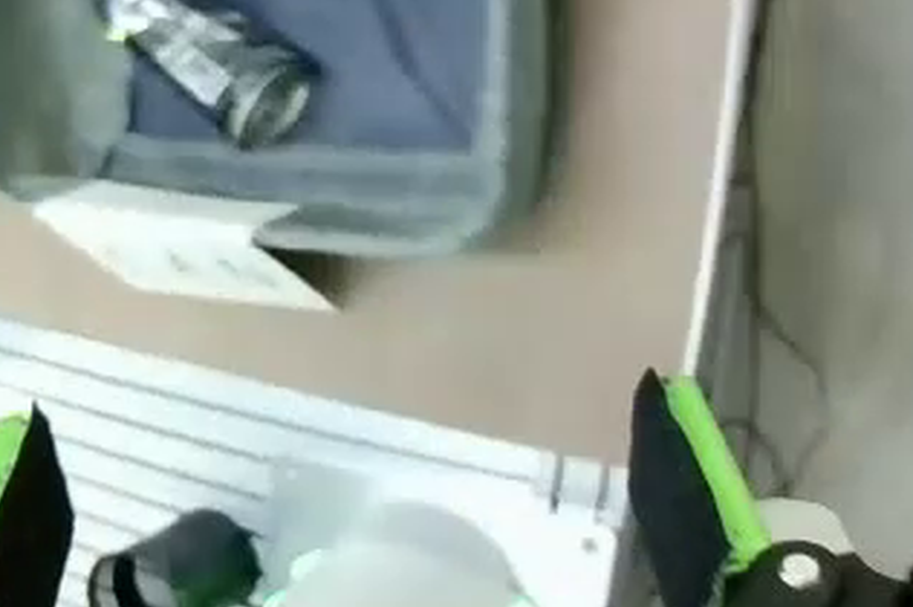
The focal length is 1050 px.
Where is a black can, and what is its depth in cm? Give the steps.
Location: (166, 10)
Edge pixels: (176, 84), (238, 12)
Span in pixels = √((238 − 176)² + (84 − 12)²) = 95 px
Real span ≈ 4.8 cm
Depth = focal length × real span ÷ span in pixels = 1050 × 4.8 ÷ 95 = 53.1 cm
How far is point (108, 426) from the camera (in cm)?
78.9
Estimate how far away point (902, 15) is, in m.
1.11
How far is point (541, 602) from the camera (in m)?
0.64
